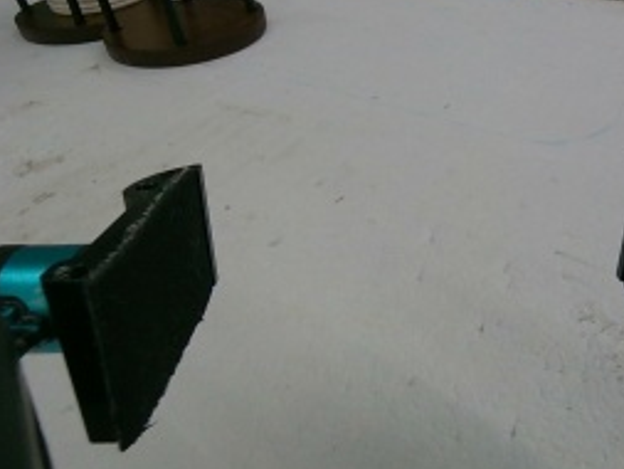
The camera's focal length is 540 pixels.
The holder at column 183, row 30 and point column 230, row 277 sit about 230 mm from each other.
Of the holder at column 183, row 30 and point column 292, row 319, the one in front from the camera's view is point column 292, row 319.
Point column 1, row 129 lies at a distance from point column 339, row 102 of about 176 mm.
